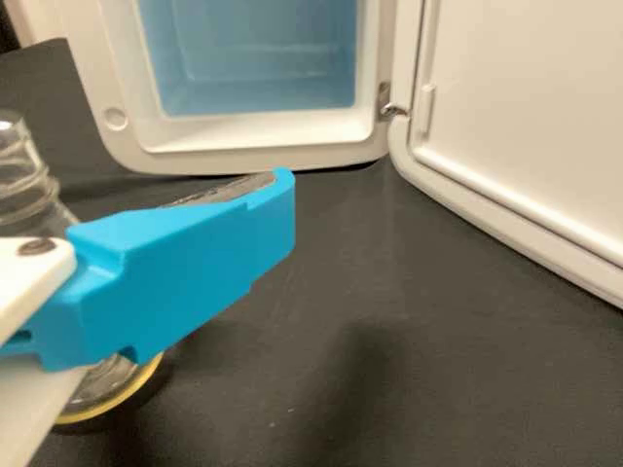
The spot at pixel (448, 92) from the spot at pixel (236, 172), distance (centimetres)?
19.9 cm
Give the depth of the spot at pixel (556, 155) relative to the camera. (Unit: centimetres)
24.3 cm
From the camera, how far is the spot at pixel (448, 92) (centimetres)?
30.2 cm
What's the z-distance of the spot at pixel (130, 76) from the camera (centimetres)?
36.9 cm
